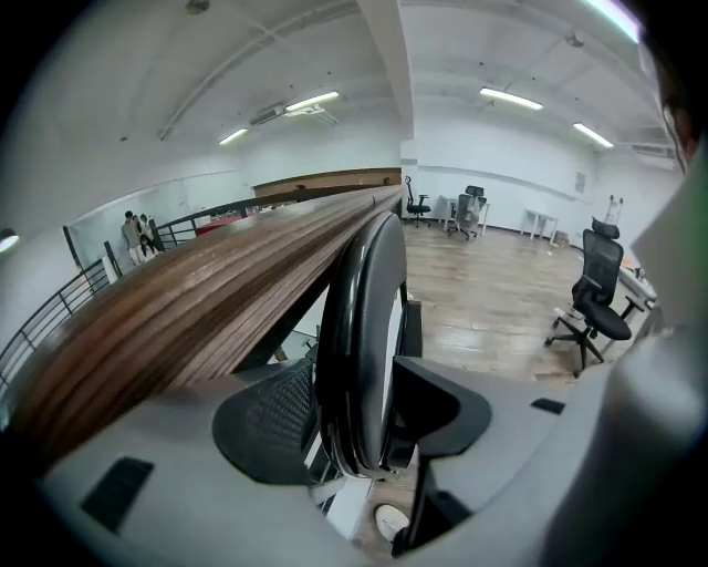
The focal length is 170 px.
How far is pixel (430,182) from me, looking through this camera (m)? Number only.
3.729
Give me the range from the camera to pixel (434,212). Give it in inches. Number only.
161.8
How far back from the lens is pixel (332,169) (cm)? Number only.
424.0
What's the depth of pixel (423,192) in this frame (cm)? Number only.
393.1
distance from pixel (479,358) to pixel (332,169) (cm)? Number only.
516.0
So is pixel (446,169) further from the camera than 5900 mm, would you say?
No
